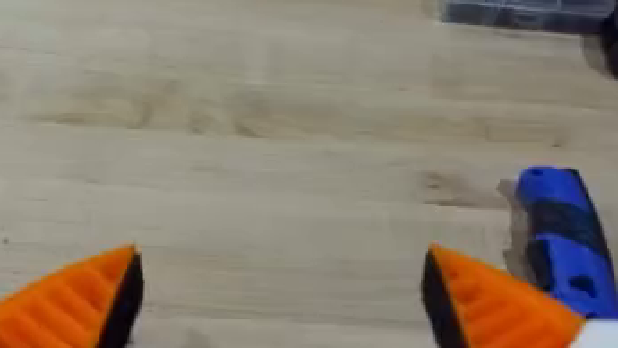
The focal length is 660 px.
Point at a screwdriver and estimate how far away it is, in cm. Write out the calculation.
Position in the image: (565, 243)
Endpoints: (528, 258), (603, 236)
Size in pixels = √((603 − 528)² + (258 − 236)²) = 78 px
Actual size ≈ 4.8 cm
Distance from the camera = focal length × actual size / size in pixels = 660 × 4.8 / 78 = 40.6 cm
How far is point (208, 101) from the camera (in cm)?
49.2
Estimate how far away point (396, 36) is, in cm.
52.4
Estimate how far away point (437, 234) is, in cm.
45.9
